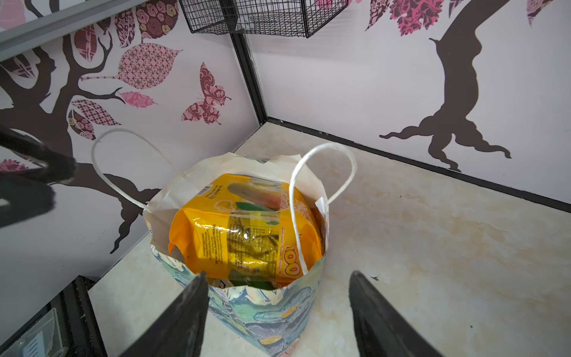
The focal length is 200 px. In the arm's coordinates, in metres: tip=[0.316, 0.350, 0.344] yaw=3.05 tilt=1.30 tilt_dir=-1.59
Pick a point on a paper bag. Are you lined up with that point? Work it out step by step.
Paper bag: pixel (265, 311)
Where the gripper would land if lowered vertically: below the picture
Gap right in the picture ≈ -0.031 m
Gap up in the picture ≈ 0.013 m
Picture right, in the arm's axes = (cos(yaw), sin(yaw)) = (cos(3.05), sin(3.05)) = (-0.996, 0.091)
Picture up, in the arm's axes = (-sin(yaw), cos(yaw)) = (-0.091, -0.996)
Move = gap right · picture right + gap up · picture up = -0.031 · (-0.996, 0.091) + 0.013 · (-0.091, -0.996) = (0.030, -0.016) m
Target = tip + move = (0.316, 0.350) + (0.030, -0.016) = (0.346, 0.334) m
Length of the move = √(0.030² + (-0.016)²) = 0.034 m
Lined up (within 0.02 m)? 0.034 ≥ 0.02, so no
